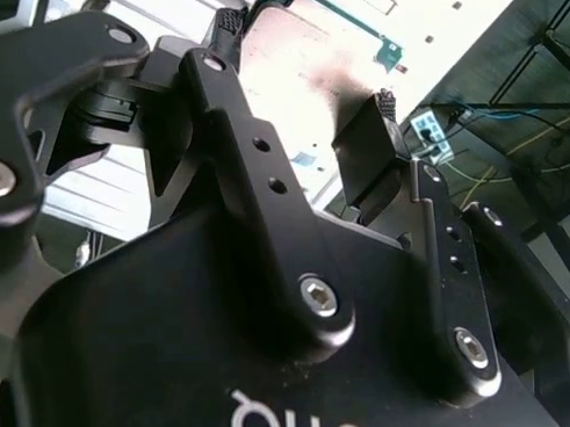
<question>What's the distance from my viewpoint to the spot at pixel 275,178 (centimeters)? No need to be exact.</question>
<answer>About 9 centimeters</answer>
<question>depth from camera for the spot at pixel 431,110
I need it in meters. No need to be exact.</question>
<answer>About 1.42 meters</answer>
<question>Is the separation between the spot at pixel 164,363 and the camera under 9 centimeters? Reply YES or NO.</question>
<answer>YES</answer>
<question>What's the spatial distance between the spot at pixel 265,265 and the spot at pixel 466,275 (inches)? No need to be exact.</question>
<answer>About 2 inches</answer>
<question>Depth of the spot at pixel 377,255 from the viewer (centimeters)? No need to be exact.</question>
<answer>About 10 centimeters</answer>
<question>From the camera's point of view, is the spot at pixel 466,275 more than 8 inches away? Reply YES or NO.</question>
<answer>NO</answer>
